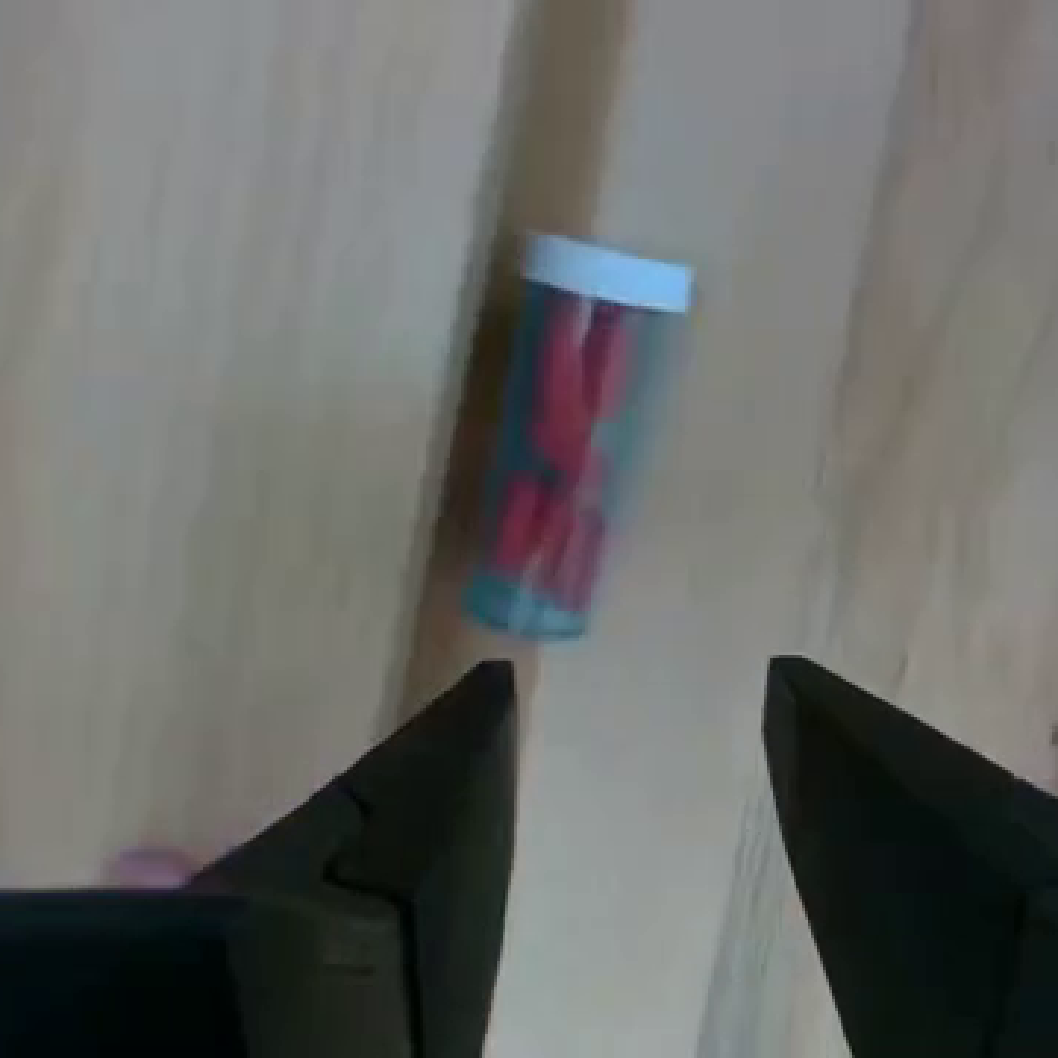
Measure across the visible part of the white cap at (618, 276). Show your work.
Physical size ≈ 2.7 cm
Opposite edges: (528, 255), (688, 293)
Apparent size = √((688 − 528)² + (293 − 255)²) = 164 px
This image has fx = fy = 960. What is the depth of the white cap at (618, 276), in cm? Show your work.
Distance = focal length × physical size ÷ apparent size = 960 × 2.7 ÷ 164 = 15.8 cm
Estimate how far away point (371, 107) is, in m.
0.114
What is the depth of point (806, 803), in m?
0.092
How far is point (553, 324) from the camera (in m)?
0.154
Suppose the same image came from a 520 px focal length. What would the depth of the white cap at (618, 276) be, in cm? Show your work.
Distance = focal length × physical size ÷ apparent size = 520 × 2.7 ÷ 164 = 8.6 cm
